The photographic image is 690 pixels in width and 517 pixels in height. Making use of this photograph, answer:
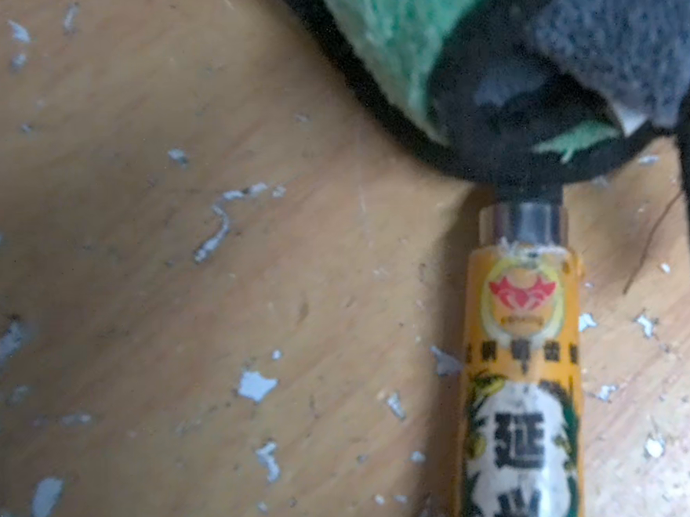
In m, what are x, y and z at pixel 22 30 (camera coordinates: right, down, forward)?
(-0.055, -0.038, 0.122)

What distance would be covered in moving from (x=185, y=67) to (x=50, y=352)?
0.054m

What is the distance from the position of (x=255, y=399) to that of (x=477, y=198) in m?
0.055

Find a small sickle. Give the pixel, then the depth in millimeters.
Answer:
(521, 450), 75 millimeters

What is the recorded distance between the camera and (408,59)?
80 millimetres

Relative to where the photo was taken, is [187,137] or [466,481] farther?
[187,137]

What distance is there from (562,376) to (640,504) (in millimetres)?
37

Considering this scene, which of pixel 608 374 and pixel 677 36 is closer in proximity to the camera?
pixel 677 36

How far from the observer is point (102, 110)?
0.118 meters

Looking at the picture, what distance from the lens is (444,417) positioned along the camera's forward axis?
0.321ft

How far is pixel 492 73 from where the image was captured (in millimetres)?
84

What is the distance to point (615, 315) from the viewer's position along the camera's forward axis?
97 millimetres

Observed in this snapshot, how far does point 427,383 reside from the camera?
0.327 ft

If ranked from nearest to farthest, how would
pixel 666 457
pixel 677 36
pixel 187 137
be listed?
pixel 677 36 < pixel 666 457 < pixel 187 137

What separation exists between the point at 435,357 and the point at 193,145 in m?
0.059

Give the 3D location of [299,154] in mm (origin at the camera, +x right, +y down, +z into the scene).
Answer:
(-7, -18, 111)

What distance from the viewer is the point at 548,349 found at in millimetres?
80

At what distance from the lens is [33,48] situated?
121 mm
